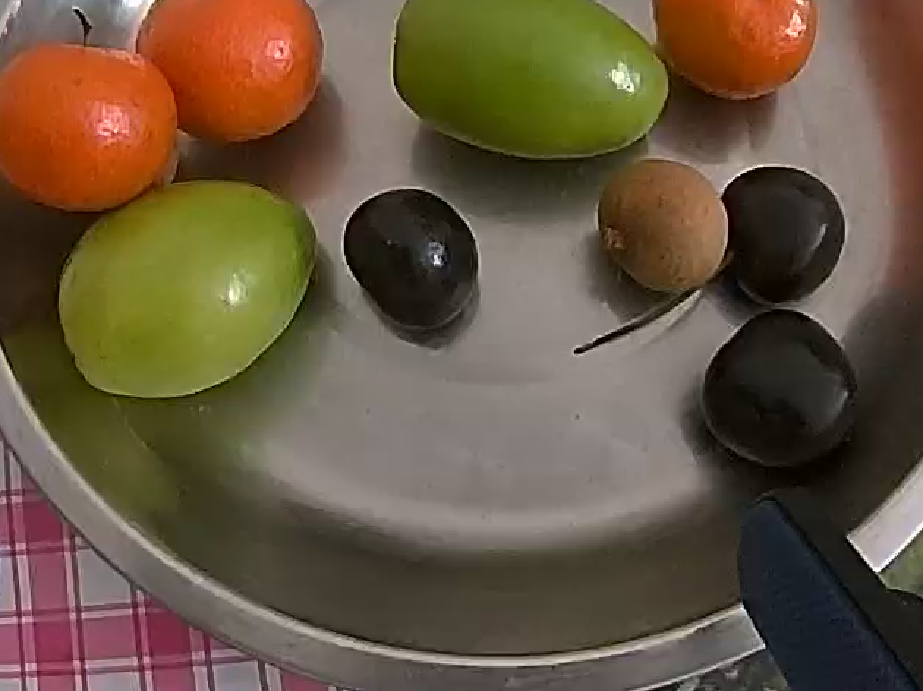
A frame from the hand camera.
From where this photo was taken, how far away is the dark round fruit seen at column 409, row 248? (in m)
Approximately 0.168 metres.
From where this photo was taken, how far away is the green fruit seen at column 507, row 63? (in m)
Approximately 0.171 metres.
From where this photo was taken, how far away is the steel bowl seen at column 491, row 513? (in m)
Approximately 0.167 metres.
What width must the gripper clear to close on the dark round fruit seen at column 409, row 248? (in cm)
I'd put it at 2.3 centimetres.
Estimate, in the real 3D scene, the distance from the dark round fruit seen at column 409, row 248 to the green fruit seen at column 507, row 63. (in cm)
I'd say 4.1 centimetres.
